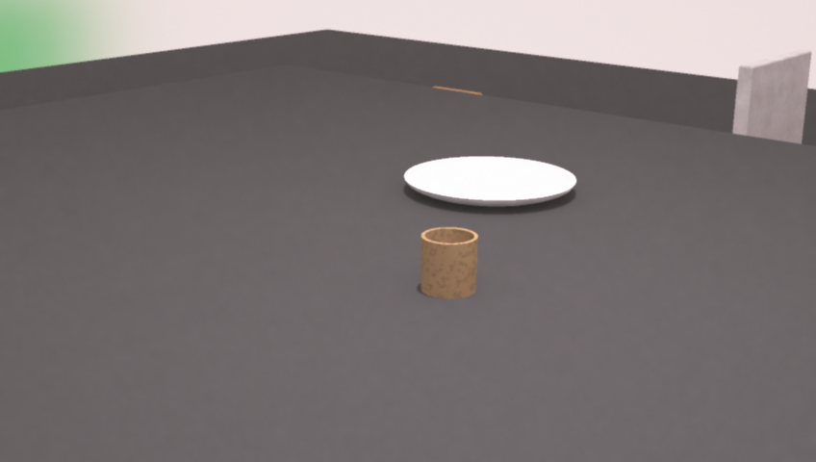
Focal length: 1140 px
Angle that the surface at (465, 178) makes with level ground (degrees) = 1 degree
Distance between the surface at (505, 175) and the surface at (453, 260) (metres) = 0.290 m
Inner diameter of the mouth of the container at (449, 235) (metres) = 0.030 m
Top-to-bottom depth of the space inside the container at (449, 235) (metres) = 0.026 m
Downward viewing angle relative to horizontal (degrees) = 17 degrees
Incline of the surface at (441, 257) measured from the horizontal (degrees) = 90 degrees
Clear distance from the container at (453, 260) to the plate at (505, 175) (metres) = 0.145 m
